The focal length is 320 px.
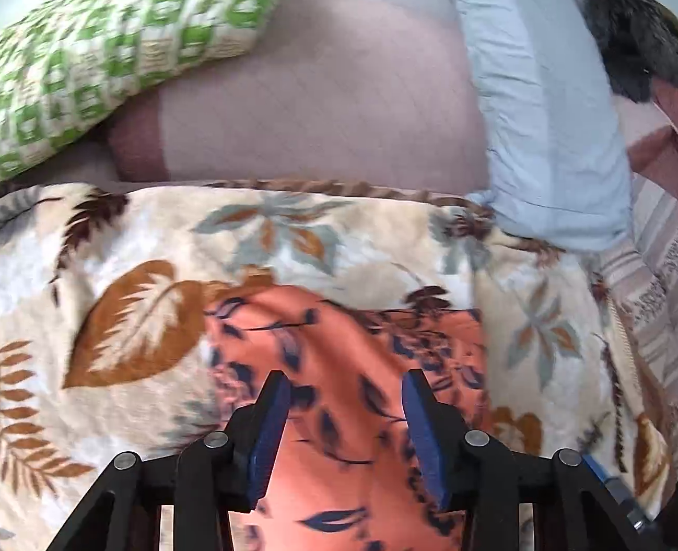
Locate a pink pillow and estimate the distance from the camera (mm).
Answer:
(314, 109), 362 mm

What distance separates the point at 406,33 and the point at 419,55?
34 mm

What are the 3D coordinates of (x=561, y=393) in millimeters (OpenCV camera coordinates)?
(268, 137, 307)

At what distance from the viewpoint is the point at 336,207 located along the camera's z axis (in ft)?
1.105

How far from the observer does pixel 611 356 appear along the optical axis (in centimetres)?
35.0

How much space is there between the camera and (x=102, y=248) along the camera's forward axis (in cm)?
27.3

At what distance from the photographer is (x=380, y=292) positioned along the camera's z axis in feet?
1.140

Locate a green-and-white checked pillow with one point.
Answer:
(79, 52)

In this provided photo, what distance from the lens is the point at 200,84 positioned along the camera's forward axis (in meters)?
0.309

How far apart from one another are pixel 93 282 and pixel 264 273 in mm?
186

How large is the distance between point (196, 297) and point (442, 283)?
0.267m

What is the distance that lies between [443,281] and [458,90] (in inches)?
10.19

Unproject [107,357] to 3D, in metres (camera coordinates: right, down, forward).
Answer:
(-0.213, 0.072, 0.237)

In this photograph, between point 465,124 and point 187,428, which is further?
point 465,124

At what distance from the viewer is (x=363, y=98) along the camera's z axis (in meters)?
0.360

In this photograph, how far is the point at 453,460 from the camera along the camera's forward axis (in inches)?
2.78

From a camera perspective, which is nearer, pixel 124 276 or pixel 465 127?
pixel 124 276

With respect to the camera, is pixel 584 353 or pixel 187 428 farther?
pixel 584 353

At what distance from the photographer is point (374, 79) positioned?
345 mm

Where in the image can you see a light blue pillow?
(539, 109)

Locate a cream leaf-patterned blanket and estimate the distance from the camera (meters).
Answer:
[105,303], 0.262 meters
